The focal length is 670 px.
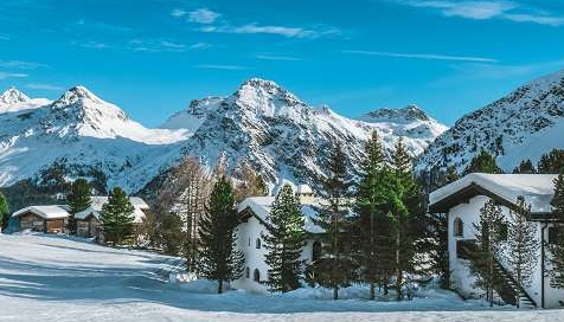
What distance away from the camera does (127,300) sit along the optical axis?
38482 millimetres

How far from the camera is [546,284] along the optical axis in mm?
32090

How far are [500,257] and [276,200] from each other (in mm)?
14298

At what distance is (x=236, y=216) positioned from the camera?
157ft

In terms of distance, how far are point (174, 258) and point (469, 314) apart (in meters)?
51.4

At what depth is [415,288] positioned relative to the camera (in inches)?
1540

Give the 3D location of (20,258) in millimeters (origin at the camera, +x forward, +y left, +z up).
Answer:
(66467, 25204, -9433)

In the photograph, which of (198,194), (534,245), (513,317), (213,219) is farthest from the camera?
(198,194)

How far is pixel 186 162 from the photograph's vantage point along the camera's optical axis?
2342 inches

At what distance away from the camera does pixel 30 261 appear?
6493 centimetres

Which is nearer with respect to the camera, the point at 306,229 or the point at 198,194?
the point at 306,229

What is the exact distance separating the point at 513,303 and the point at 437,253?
27.9 feet

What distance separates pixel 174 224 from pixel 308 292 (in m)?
34.6

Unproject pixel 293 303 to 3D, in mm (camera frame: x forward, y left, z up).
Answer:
(36709, -623, -7738)

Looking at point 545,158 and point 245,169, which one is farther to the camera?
point 245,169

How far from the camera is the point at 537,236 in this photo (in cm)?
3228

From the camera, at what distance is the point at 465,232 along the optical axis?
38651 mm

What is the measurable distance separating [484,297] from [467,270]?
223 cm

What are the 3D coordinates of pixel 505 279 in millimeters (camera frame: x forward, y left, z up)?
(33779, -11301, -6028)

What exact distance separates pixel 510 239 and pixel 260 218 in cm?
1769

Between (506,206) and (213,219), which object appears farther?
(213,219)

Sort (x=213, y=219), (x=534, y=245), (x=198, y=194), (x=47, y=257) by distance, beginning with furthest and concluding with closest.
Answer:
(x=47, y=257), (x=198, y=194), (x=213, y=219), (x=534, y=245)

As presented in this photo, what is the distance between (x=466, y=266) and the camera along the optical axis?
38.0 metres
